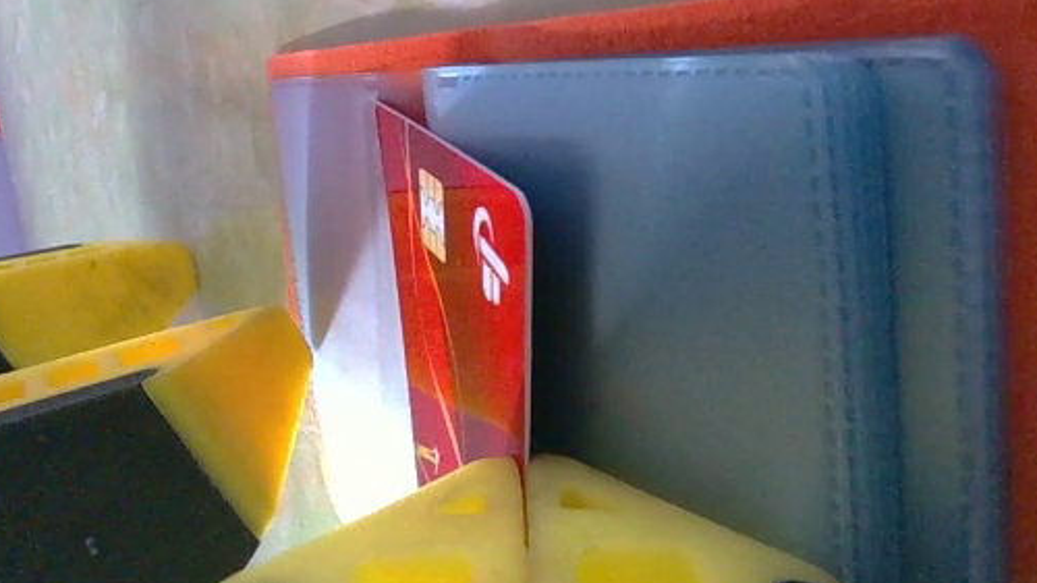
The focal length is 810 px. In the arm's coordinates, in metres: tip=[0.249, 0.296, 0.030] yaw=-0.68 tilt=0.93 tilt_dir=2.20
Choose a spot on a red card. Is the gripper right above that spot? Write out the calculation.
Red card: at (463, 308)
Going straight down, the gripper lands at: (588, 468)
Gap right in the picture ≈ -0.022 m
Gap up in the picture ≈ 0.016 m
Picture right, in the arm's axes = (cos(yaw), sin(yaw)) = (cos(-0.68), sin(-0.68)) = (0.778, -0.629)
Picture up, in the arm's axes = (-sin(yaw), cos(yaw)) = (0.629, 0.778)
Move = gap right × picture right + gap up × picture up = -0.022 × (0.778, -0.629) + 0.016 × (0.629, 0.778) = (-0.007, 0.026) m
New position = tip + move = (0.249, 0.296) + (-0.007, 0.026) = (0.242, 0.322) m
Distance to move = √((-0.007)² + 0.026²) = 0.027 m
Lined up (within 0.02 m)? 0.027 ≥ 0.02, so no
